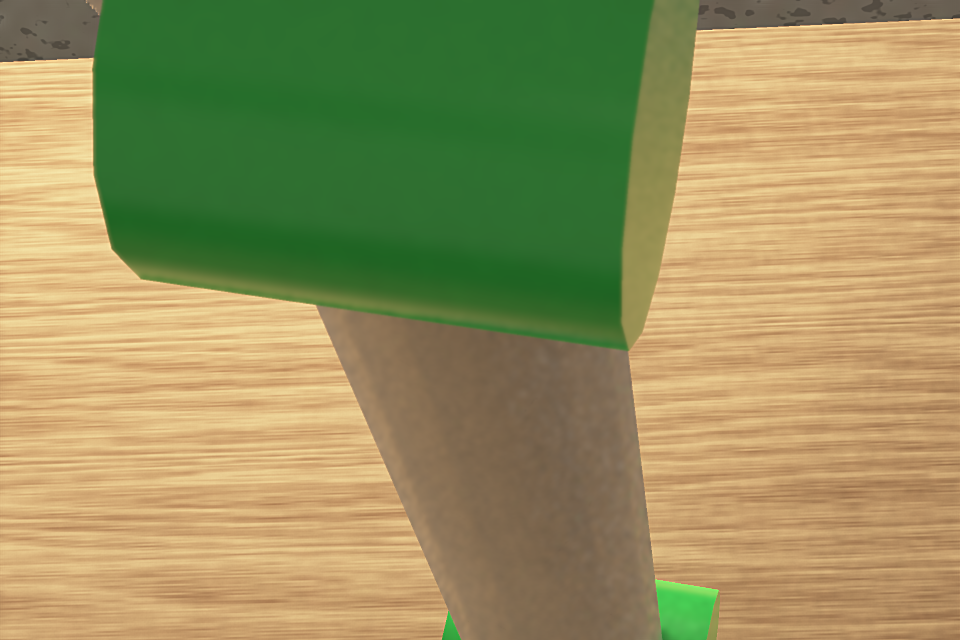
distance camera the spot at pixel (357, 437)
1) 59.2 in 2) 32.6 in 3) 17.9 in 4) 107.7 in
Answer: 2) 32.6 in
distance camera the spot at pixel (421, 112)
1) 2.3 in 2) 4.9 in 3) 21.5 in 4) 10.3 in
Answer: 4) 10.3 in
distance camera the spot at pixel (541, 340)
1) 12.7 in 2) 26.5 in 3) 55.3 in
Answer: 1) 12.7 in
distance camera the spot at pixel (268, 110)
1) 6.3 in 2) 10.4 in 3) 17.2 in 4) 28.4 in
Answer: 2) 10.4 in
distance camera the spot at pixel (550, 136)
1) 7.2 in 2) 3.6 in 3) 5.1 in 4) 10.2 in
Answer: 4) 10.2 in
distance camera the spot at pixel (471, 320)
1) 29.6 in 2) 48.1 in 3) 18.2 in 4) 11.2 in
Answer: 4) 11.2 in
